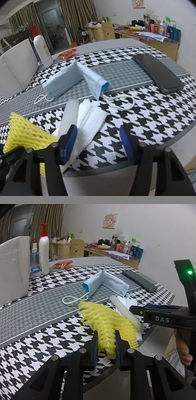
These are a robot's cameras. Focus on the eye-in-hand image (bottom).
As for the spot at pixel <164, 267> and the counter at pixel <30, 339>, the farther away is the spot at pixel <164, 267>.
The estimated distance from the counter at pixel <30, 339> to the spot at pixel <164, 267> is 1240 millimetres.
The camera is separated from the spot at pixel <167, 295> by 341 millimetres.
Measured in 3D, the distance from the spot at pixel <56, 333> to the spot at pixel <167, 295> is 450 millimetres.
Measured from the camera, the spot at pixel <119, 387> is 84 millimetres away.
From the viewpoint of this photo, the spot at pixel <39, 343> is 119 millimetres away.
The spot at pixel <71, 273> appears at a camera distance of 330 millimetres.
